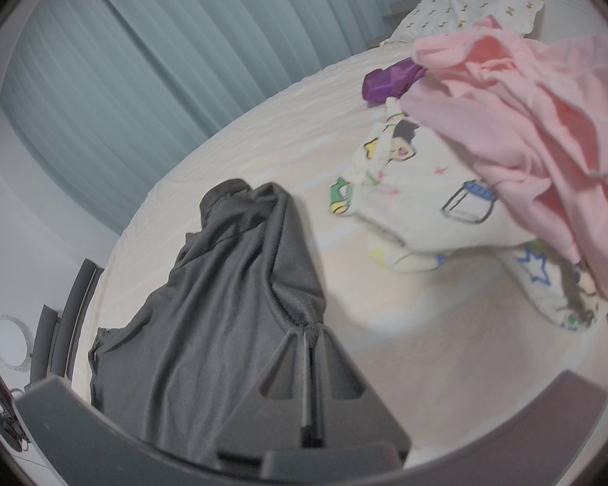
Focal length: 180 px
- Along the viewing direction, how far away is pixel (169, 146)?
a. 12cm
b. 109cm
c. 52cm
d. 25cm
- b
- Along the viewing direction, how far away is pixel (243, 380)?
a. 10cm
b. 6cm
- a
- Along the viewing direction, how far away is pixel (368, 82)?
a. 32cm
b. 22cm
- b
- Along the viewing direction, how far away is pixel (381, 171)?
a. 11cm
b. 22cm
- a
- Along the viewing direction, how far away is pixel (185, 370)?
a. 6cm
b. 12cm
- b
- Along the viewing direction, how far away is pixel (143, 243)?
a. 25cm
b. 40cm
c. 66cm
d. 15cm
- b
